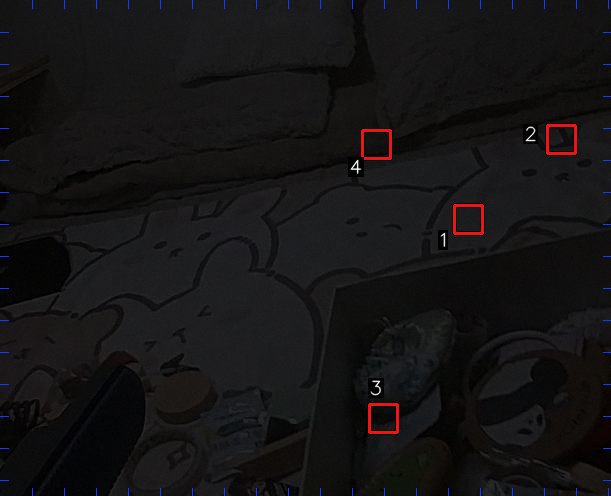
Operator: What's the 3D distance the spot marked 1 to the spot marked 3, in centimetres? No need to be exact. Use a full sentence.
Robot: The straight-line distance between the spot marked 1 and the spot marked 3 is 38 cm.
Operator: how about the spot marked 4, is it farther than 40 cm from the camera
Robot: yes
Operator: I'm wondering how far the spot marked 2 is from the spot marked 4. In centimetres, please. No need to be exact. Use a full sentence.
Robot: Taking depth into account, the spot marked 4 and the spot marked 2 are 33 cm apart.
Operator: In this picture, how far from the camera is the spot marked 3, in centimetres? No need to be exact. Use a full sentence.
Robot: The spot marked 3 has a depth from the camera of 41 cm.
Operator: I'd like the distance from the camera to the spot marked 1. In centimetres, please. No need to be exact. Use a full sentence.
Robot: The spot marked 1 lies at roughly 71 cm from the camera.
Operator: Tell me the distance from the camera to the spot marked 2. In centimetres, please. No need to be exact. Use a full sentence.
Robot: From where the picture was taken, the spot marked 2 is about 81 cm away.
